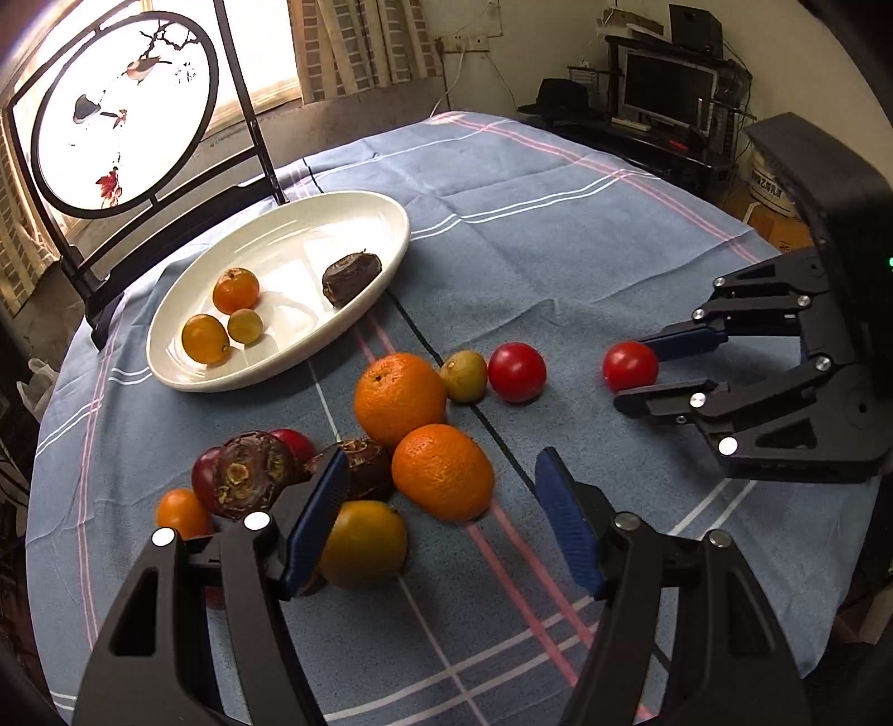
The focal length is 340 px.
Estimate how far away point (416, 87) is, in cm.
88.1
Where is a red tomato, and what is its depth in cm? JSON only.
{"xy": [516, 369], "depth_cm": 16.4}
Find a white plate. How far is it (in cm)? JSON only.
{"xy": [289, 246], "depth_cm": 31.4}
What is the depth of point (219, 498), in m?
0.112
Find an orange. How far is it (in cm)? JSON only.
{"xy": [438, 467], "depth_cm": 12.4}
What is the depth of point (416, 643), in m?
0.106
